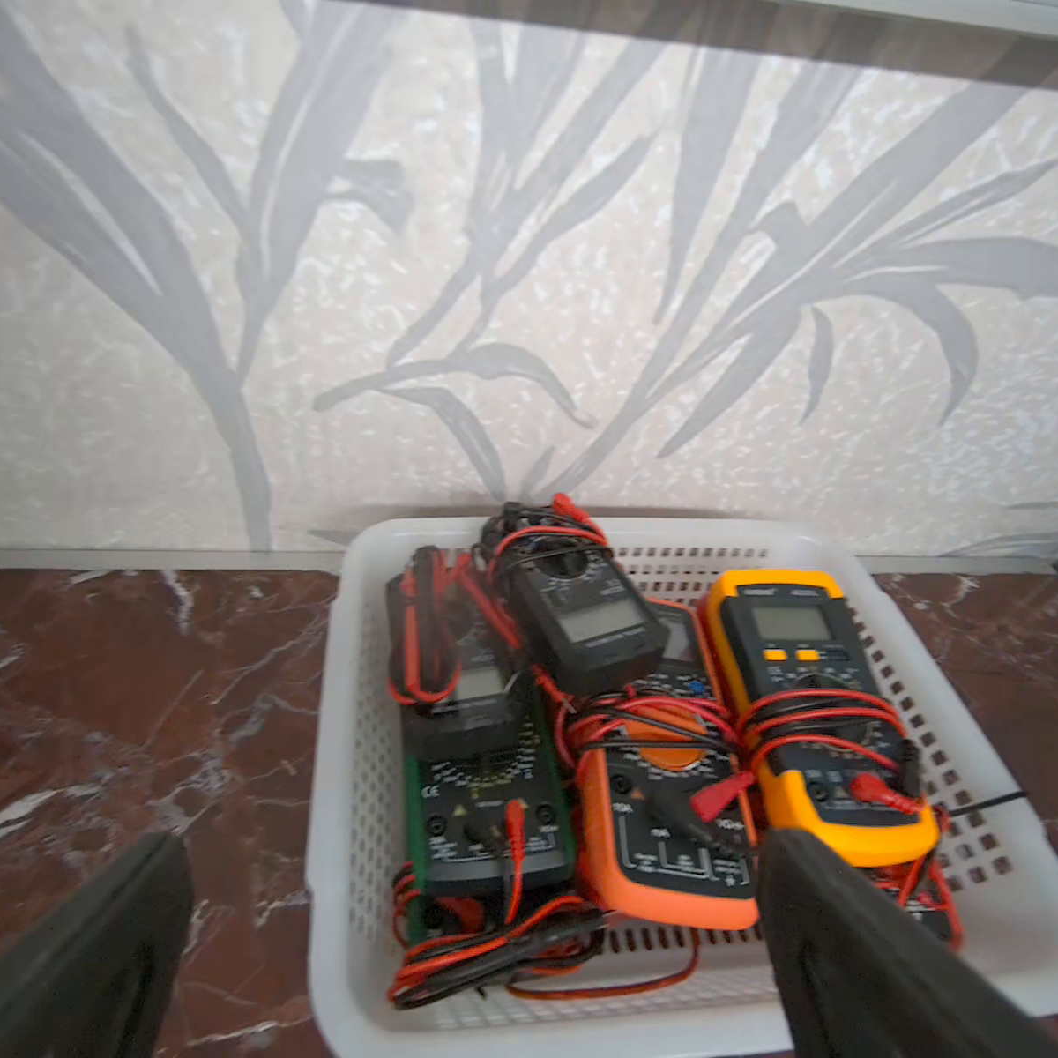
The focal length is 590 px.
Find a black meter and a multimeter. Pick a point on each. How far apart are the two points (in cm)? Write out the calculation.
Black meter: pixel (591, 629), depth ≈ 30.3 cm
Multimeter: pixel (778, 619), depth ≈ 32.9 cm
Offset across the image ≈ 10.9 cm
Depth offset = 32.9 - 30.3 = 2.6 cm
Distance = sqrt(offset across the image^2 + depth offset^2) = sqrt(10.9^2 + 2.6^2) = 11.2 cm
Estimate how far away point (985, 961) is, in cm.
27.3
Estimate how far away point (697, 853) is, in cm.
26.5
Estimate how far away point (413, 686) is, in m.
0.297
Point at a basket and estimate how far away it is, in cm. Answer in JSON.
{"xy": [1031, 935], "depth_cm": 27.2}
